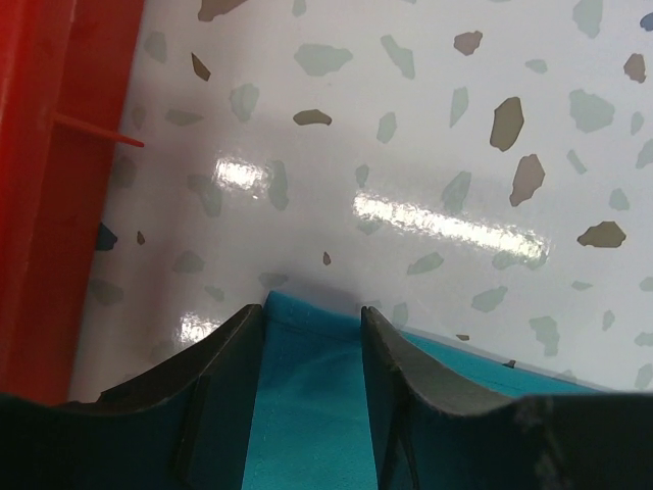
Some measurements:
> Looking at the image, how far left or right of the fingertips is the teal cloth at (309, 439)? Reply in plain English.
Best guess: 0.2 centimetres to the left.
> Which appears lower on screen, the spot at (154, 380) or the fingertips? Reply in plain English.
The spot at (154, 380) is lower in the image.
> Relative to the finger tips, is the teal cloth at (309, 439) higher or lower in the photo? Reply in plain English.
In the photo, the teal cloth at (309, 439) appears lower than the finger tips.
